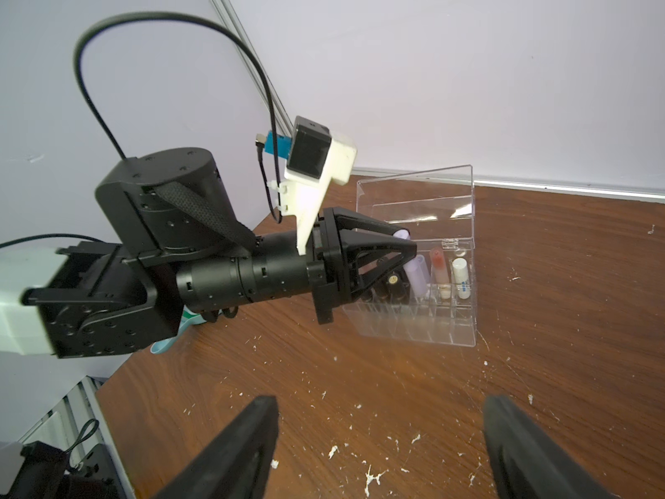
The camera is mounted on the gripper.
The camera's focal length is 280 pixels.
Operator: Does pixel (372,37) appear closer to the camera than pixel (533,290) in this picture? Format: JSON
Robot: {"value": false}
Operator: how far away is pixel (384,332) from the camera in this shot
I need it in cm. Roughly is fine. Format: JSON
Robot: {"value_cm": 42}
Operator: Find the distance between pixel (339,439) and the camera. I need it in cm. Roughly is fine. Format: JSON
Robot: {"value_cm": 36}
